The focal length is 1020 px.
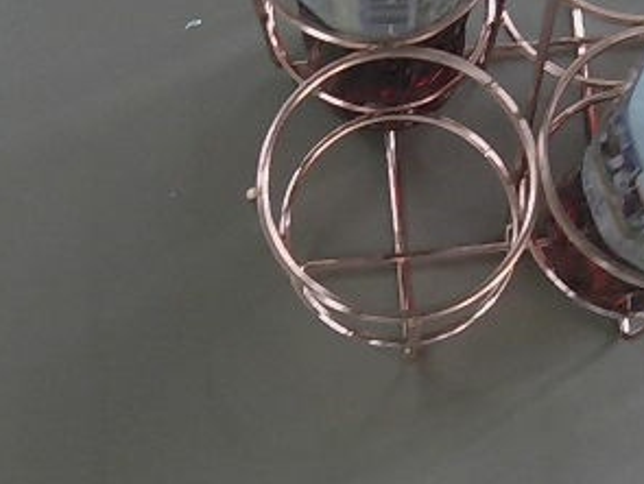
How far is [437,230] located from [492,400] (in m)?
0.07

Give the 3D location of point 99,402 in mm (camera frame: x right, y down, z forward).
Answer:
(-87, 63, 414)

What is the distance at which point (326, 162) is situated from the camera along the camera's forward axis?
431mm

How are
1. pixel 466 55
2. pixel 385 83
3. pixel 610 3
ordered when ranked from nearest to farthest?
pixel 385 83, pixel 466 55, pixel 610 3

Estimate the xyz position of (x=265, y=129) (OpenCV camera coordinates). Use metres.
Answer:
(-0.024, -0.048, 0.437)

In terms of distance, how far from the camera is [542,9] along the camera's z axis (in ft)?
1.45

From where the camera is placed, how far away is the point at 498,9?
1.205ft

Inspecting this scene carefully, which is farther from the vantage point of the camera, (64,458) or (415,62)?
(64,458)

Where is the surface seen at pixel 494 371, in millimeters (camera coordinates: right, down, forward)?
(69, 52, 404)

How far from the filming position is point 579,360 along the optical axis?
0.40 meters

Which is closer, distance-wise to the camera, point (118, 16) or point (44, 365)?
point (44, 365)

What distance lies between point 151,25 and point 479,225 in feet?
0.55

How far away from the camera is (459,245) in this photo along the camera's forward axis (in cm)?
41.8

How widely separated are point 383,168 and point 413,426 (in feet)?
0.35

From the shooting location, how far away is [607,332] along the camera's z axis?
0.40m

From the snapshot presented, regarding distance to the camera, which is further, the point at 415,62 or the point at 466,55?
the point at 466,55

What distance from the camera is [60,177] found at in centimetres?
43.9

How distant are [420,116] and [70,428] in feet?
0.60

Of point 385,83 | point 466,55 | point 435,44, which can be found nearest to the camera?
point 435,44

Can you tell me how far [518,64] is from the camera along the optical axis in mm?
436

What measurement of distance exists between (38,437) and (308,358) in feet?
0.36

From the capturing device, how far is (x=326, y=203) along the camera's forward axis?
42.7 centimetres

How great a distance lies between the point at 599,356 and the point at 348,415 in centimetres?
10.4
